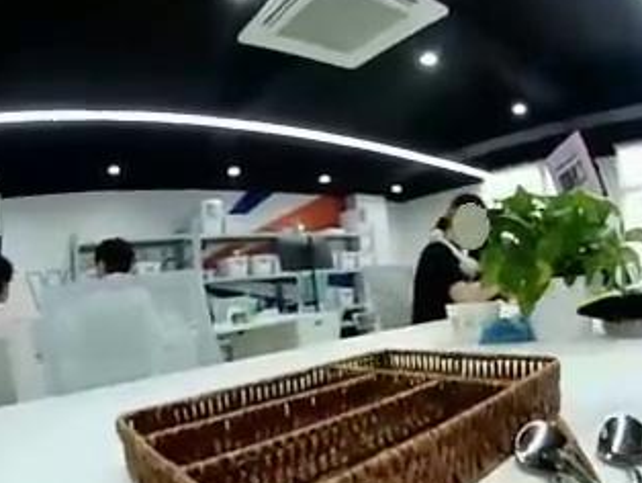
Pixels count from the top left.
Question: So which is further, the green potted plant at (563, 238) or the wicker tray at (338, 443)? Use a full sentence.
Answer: Out of the green potted plant at (563, 238) and the wicker tray at (338, 443), the one further from the camera is the green potted plant.

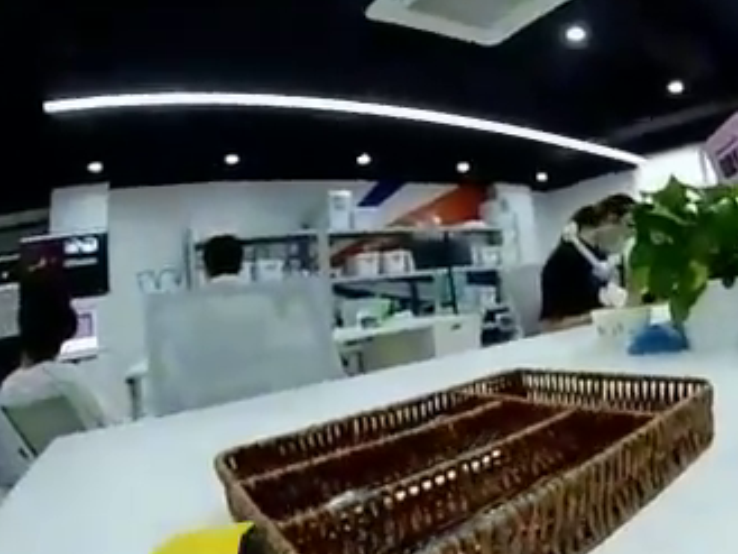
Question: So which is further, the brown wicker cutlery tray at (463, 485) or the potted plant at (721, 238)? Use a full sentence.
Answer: Out of the brown wicker cutlery tray at (463, 485) and the potted plant at (721, 238), the one further from the camera is the potted plant.

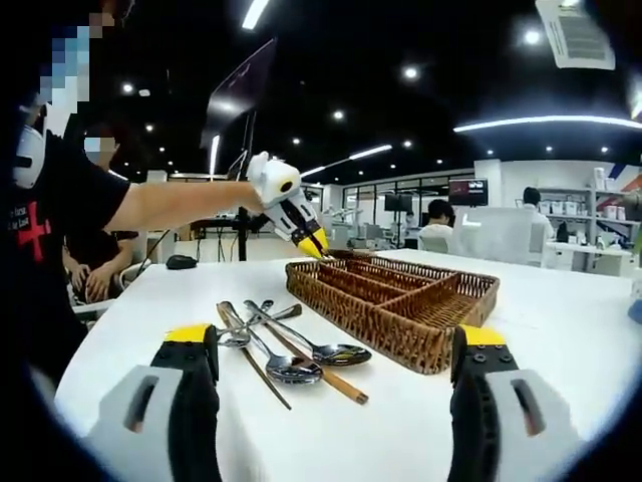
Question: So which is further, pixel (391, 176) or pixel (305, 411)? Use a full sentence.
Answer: Out of pixel (391, 176) and pixel (305, 411), the one further from the camera is pixel (391, 176).

